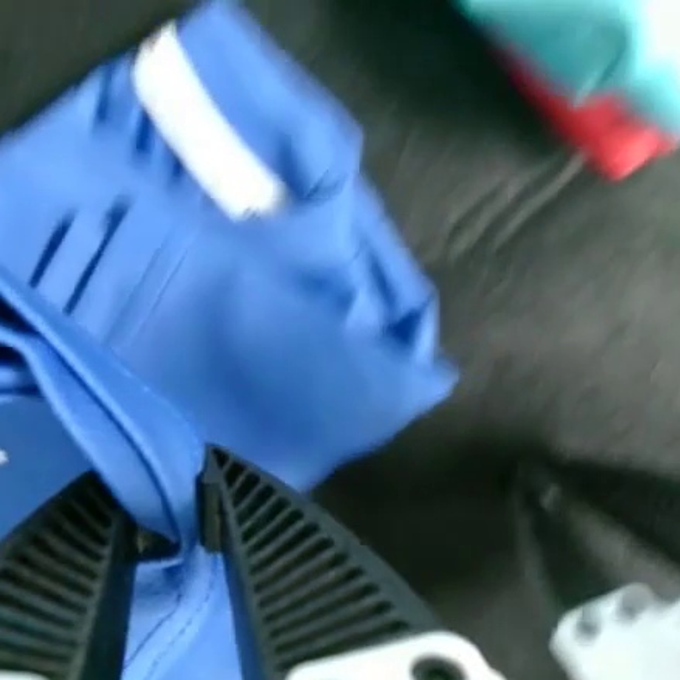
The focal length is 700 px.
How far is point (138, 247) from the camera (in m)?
0.198
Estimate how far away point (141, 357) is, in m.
0.201
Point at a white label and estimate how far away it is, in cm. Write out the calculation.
Pixel: (206, 124)
Opposite edges: (142, 43), (260, 216)
Span in pixels = √((260 − 142)² + (216 − 43)²) = 209 px
Real span ≈ 6.0 cm
Distance from the camera = focal length × real span ÷ span in pixels = 700 × 6.0 ÷ 209 = 20.1 cm
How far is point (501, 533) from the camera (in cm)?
19.6
